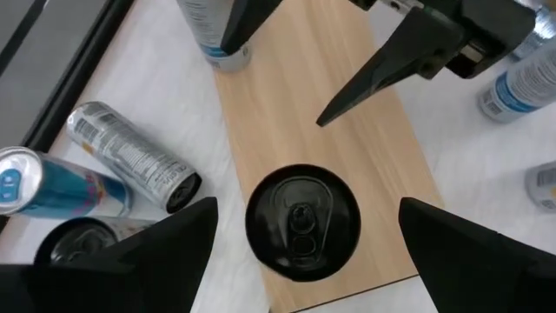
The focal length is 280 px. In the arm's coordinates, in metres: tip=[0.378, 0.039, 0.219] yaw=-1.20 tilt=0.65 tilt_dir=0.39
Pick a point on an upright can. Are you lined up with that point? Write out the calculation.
Upright can: at (302, 223)
Going straight down, the gripper lands at: (303, 214)
Gap right in the image ≈ 0.000 m
Gap up in the image ≈ -0.004 m
Image right, in the arm's axes = (cos(yaw), sin(yaw)) = (cos(-1.20), sin(-1.20)) = (0.362, -0.932)
Image up, in the arm's axes = (-sin(yaw), cos(yaw)) = (0.932, 0.362)
Move = gap right × image right + gap up × image up = 0.000 × (0.362, -0.932) + (-0.004) × (0.932, 0.362) = (-0.004, -0.001) m
Goal = tip + move = (0.378, 0.039) + (-0.004, -0.001) = (0.374, 0.038) m
Length of the move = √((-0.004)² + (-0.001)²) = 0.004 m
Lined up (within 0.02 m)? 0.004 < 0.02, so yes
